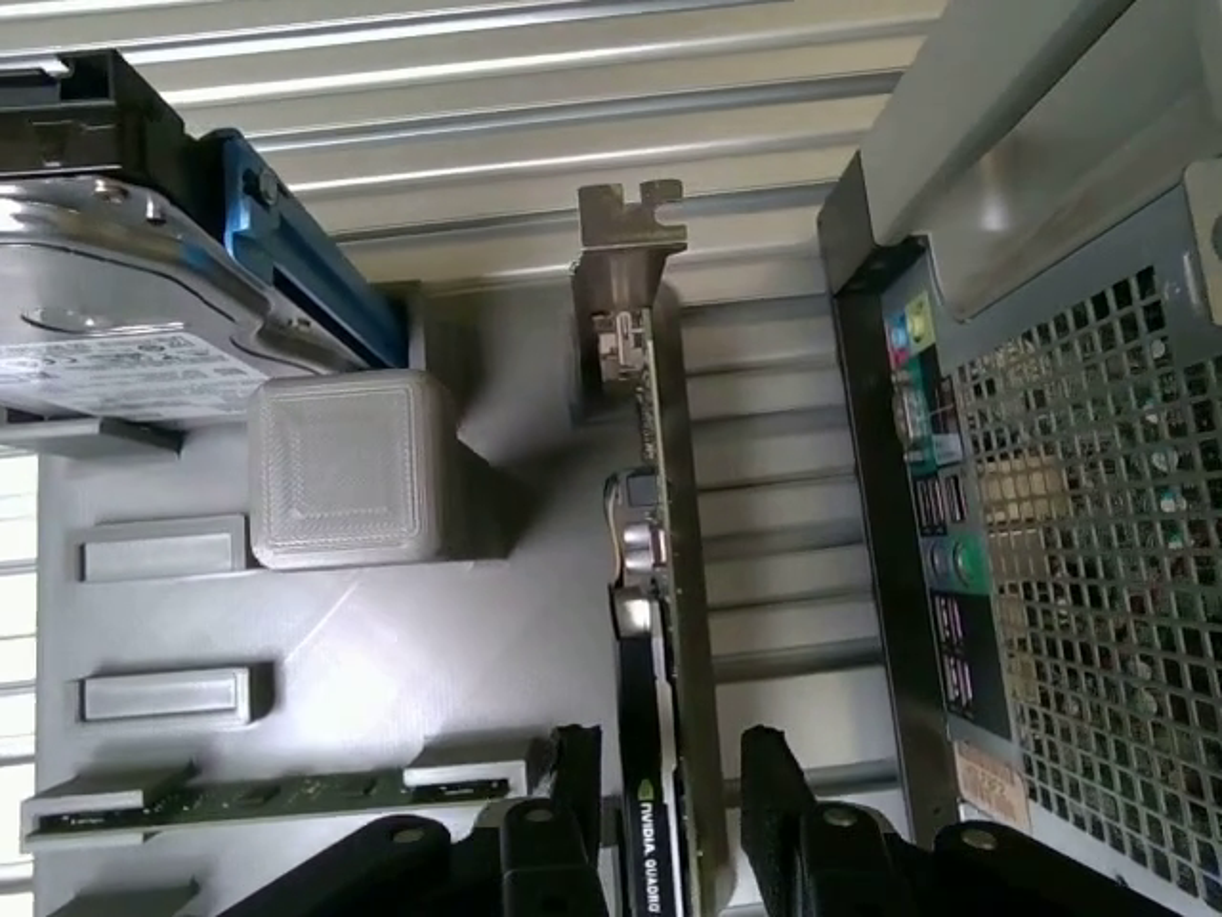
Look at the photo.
how far is the silver hard drive at column 115, row 325 from the grey block at column 354, row 467 in real life -> About 79 mm.
Is the grey block at column 354, row 467 small enough across to fit a 50 mm opening? Return a boolean. -> true
For the log: distance between the memory stick at column 268, row 801 and the thin green graphics card at column 659, row 633? -> 138 mm or so.
depth of the silver hard drive at column 115, row 325 -> Depth: 148 mm.
